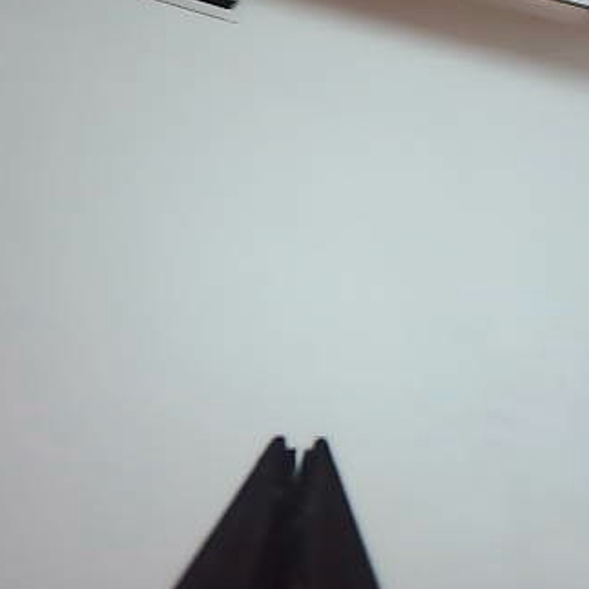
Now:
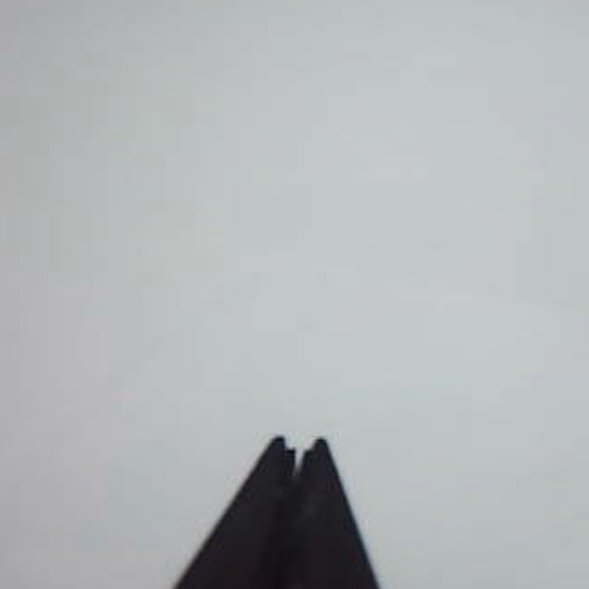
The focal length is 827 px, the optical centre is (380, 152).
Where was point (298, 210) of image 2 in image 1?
[327, 399]
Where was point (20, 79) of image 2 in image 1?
[121, 243]
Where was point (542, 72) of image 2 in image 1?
[512, 248]
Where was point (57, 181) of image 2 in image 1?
[159, 362]
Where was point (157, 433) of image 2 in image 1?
out of view
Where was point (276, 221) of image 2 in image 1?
[312, 409]
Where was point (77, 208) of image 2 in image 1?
[176, 391]
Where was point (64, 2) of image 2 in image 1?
[143, 145]
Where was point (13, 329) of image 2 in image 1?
[147, 505]
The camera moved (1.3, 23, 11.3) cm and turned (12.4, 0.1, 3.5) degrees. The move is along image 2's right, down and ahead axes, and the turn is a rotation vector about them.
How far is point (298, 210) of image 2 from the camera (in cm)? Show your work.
In image 1: (327, 399)
Lens distortion: small
Without the rotation = (327, 399) rotated by (-12.4, -0.1, -3.5) degrees = (343, 614)
Parallax in y = 614 - 210 = 404 px
Pixels from centre = 614 - 152 = 462 px
Depth = (focal length * move down - pixels from centre * move ahead) / parallax = (827 * 23 - 462 * 11.3) / 404 = (19021 - 5220.6) / 404 = 13800.4 / 404 = 34.2 cm
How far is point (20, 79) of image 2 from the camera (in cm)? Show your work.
In image 1: (121, 243)
Lens distortion: small
Without the rotation = (121, 243) rotated by (-12.4, -0.1, -3.5) degrees = (118, 449)
Parallax in y = 449 - 79 = 370 px
Pixels from centre = 449 - 152 = 297 px
Depth = (focal length * move down - pixels from centre * move ahead) / parallax = (827 * 23 - 297 * 11.3) / 370 = (19021 - 3356.1) / 370 = 15664.9 / 370 = 42.3 cm
